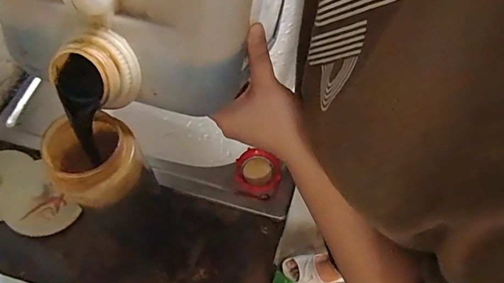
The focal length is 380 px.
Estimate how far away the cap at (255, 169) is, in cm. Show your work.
Edge pixels: (258, 149), (258, 197)
Real size ~ 6.1 cm
Apparent size = 197 - 149 = 48 px
Depth = focal length * real size / apparent size = 380 * 6.1 / 48 = 48.3 cm
